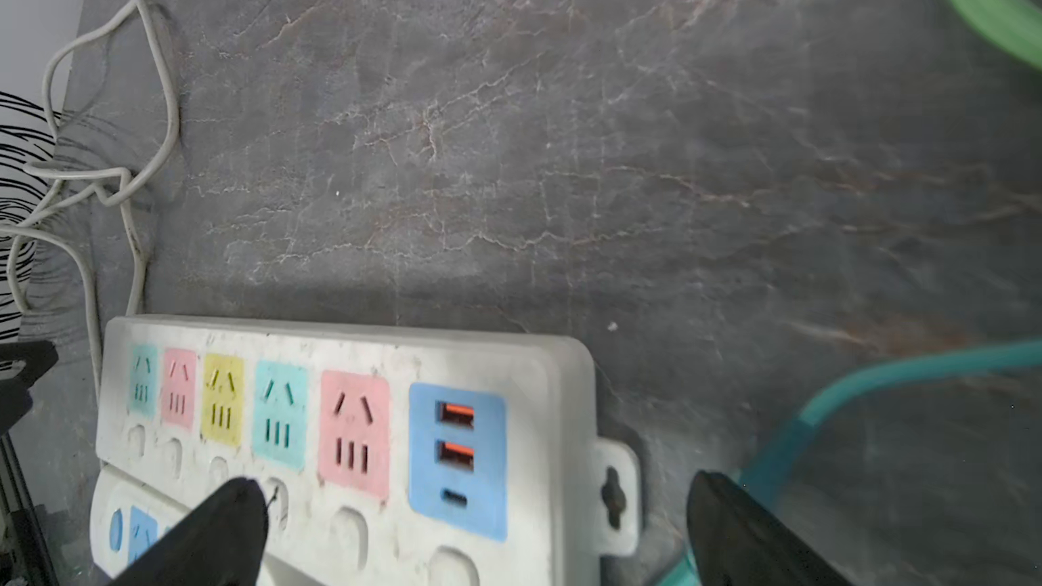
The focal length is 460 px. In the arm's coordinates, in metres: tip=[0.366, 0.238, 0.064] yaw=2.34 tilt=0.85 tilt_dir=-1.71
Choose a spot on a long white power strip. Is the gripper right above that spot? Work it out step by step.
Long white power strip: pixel (450, 492)
Spot straight below the gripper: (522, 466)
Error right in the image ≈ -0.024 m
Error up in the image ≈ -0.010 m
Image right, in the arm's axes = (cos(yaw), sin(yaw)) = (cos(2.34), sin(2.34)) = (-0.696, 0.718)
Image up, in the arm's axes = (-sin(yaw), cos(yaw)) = (-0.718, -0.696)
Move = error right × image right + error up × image up = -0.024 × (-0.696, 0.718) + (-0.010) × (-0.718, -0.696) = (0.024, -0.010) m
Target = tip + move = (0.366, 0.238) + (0.024, -0.010) = (0.390, 0.228) m
Distance to move = √(0.024² + (-0.010)²) = 0.026 m
Lined up (within 0.02 m)? 0.026 ≥ 0.02, so no
